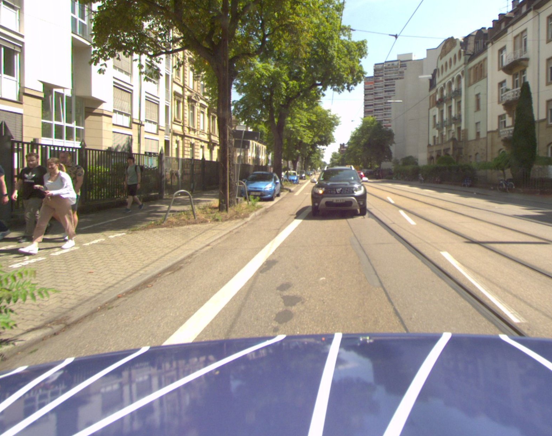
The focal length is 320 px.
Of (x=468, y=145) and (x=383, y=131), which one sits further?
(x=383, y=131)

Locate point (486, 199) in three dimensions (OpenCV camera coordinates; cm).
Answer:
(1199, -95, 1644)

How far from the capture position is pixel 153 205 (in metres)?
14.3

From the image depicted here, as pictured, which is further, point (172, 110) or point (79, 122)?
point (172, 110)

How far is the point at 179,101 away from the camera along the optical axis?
3115 cm

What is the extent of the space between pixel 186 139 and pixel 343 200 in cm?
2587

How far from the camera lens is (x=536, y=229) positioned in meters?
7.74

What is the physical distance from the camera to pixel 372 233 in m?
7.89

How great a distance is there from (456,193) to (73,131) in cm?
2397

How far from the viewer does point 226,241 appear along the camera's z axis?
8.41m

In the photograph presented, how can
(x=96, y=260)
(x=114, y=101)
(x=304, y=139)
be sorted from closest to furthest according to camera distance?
(x=96, y=260) < (x=114, y=101) < (x=304, y=139)

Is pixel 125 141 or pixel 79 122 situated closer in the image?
pixel 79 122

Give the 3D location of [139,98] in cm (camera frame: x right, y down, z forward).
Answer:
(-952, -867, 2451)

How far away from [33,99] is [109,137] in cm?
542

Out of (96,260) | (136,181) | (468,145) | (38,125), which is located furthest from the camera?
(468,145)

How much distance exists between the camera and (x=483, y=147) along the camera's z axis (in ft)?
107

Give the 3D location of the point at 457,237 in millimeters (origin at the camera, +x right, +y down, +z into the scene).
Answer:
(4323, 500, 7072)

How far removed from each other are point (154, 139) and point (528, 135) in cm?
2745

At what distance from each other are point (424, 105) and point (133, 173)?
5808cm

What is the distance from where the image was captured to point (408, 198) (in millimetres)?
16755

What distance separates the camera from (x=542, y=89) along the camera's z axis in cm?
2223

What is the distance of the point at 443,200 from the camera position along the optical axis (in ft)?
51.0

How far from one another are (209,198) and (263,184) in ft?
9.53
